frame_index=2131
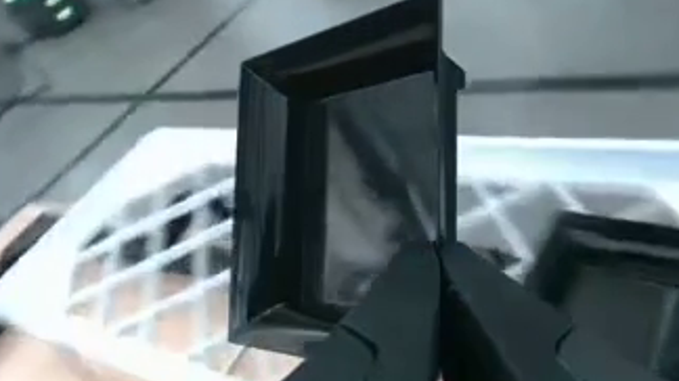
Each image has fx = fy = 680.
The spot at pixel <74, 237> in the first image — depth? 37.4 centimeters
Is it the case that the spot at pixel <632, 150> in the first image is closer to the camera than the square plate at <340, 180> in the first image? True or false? false
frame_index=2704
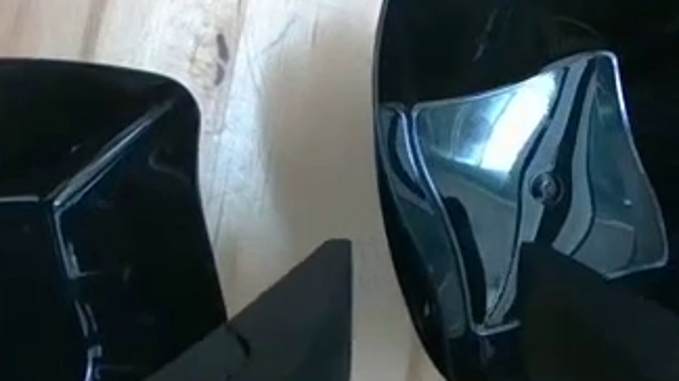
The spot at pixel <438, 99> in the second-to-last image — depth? 12.3 centimeters
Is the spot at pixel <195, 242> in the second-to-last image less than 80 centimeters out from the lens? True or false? true
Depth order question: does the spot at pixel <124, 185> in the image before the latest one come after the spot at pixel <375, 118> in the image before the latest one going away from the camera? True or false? true
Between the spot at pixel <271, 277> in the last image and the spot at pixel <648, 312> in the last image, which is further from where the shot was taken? the spot at pixel <271, 277> in the last image
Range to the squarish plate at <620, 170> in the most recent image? 12.9 centimeters
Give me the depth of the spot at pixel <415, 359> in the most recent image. 15.8 centimeters
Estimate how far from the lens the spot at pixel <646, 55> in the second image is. 12.6 centimeters
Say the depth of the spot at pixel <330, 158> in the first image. 14.7 centimeters
